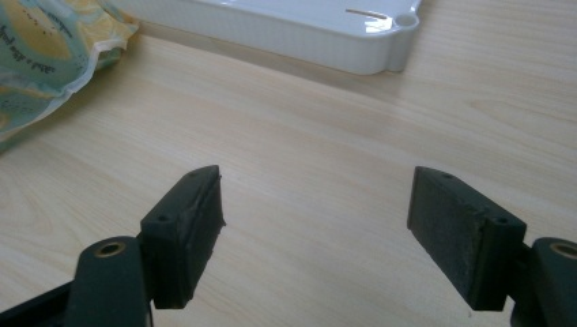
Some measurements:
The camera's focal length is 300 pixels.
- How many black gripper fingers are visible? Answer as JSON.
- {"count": 2}
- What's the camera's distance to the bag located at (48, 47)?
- 21.7 cm
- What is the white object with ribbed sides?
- It is a white plastic tray or container, only partly in view.
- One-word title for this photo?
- Gripper
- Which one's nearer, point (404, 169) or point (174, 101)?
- point (404, 169)
